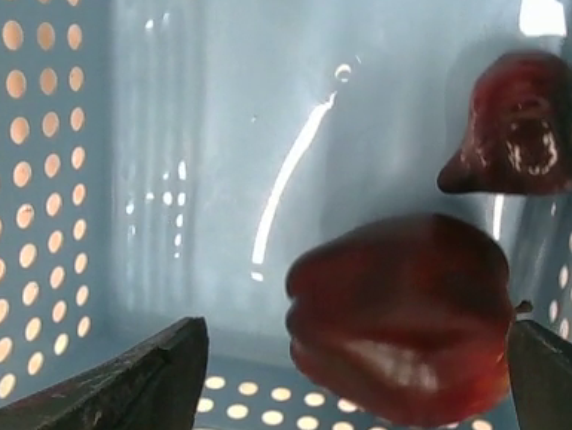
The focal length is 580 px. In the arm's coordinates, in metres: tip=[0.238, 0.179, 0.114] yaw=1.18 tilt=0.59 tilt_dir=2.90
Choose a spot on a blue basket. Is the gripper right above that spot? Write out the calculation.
Blue basket: at (186, 82)
Spot straight below the gripper: (375, 264)
Offset right in the picture ≈ -0.080 m
Offset up in the picture ≈ 0.059 m
Picture right, in the arm's axes = (cos(yaw), sin(yaw)) = (cos(1.18), sin(1.18)) = (0.381, 0.925)
Picture up, in the arm's axes = (-sin(yaw), cos(yaw)) = (-0.925, 0.381)
Move = offset right × picture right + offset up × picture up = -0.080 × (0.381, 0.925) + 0.059 × (-0.925, 0.381) = (-0.085, -0.052) m
Goal = tip + move = (0.238, 0.179) + (-0.085, -0.052) = (0.153, 0.127) m
Length of the move = √((-0.085)² + (-0.052)²) = 0.100 m
Lined up (within 0.02 m)? 0.100 ≥ 0.02, so no
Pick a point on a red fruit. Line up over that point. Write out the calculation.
Red fruit: at (532, 134)
Spot straight below the gripper: (375, 264)
Offset right in the picture ≈ 0.049 m
Offset up in the picture ≈ 0.045 m
Picture right, in the arm's axes = (cos(yaw), sin(yaw)) = (cos(1.18), sin(1.18)) = (0.381, 0.925)
Picture up, in the arm's axes = (-sin(yaw), cos(yaw)) = (-0.925, 0.381)
Move = offset right × picture right + offset up × picture up = 0.049 × (0.381, 0.925) + 0.045 × (-0.925, 0.381) = (-0.023, 0.062) m
Goal = tip + move = (0.238, 0.179) + (-0.023, 0.062) = (0.215, 0.241) m
Length of the move = √((-0.023)² + 0.062²) = 0.066 m
Lined up to begin with (within 0.02 m)? 0.066 ≥ 0.02, so no
